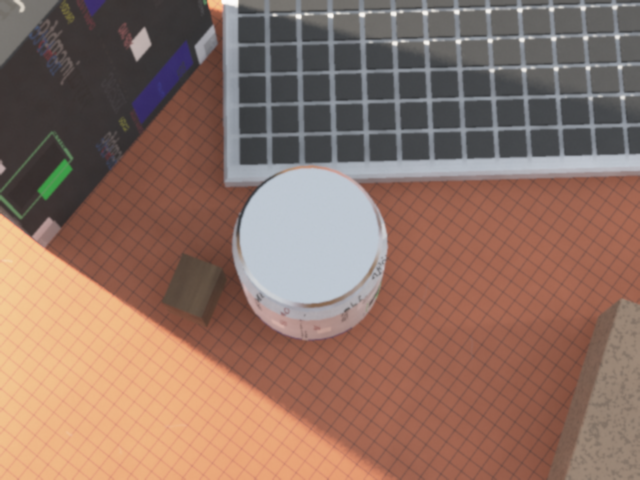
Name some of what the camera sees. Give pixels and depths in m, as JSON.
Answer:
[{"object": "block", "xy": [194, 290], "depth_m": 0.688}]

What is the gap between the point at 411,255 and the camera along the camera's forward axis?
2.382 feet

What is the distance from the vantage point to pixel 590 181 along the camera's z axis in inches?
28.96

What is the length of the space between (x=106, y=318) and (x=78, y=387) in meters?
0.043

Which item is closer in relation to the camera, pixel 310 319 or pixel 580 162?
pixel 310 319

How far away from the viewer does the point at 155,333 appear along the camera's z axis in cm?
71.7

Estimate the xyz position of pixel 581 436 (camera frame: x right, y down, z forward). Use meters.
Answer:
(0.136, 0.102, 0.643)

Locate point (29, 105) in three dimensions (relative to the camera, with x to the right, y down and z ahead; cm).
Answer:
(-13.7, -6.4, 58.5)

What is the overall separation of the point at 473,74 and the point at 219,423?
253mm

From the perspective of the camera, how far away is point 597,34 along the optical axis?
0.742 metres

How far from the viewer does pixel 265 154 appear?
72.3 cm

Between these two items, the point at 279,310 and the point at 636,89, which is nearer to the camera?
the point at 279,310

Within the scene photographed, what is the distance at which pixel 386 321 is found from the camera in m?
0.717

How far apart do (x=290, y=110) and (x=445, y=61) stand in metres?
0.097

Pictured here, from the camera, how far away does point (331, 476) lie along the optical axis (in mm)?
697

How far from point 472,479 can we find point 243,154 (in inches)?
8.97

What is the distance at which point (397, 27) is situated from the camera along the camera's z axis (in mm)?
741
